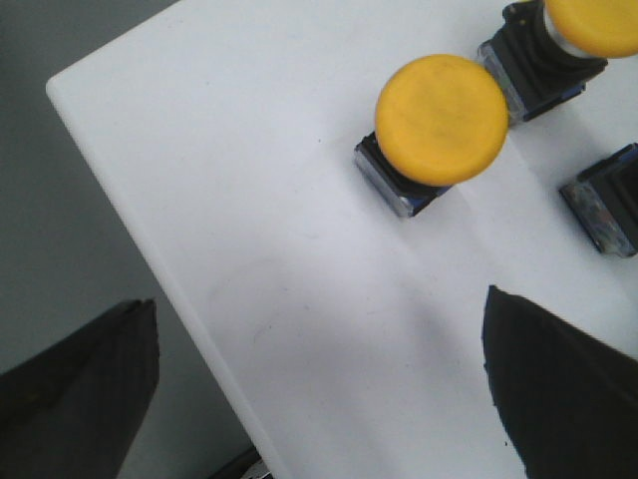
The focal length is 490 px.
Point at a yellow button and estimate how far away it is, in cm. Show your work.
Location: (442, 107)
Edges: (376, 120), (507, 120)
Apparent size = 507 - 376 = 131 px
Real size ≈ 3.8 cm
Distance from the camera = focal length · real size / apparent size = 490 · 3.8 / 131 = 14.2 cm
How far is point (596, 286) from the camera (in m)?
0.209
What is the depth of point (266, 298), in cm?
20.8
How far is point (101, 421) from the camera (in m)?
0.083
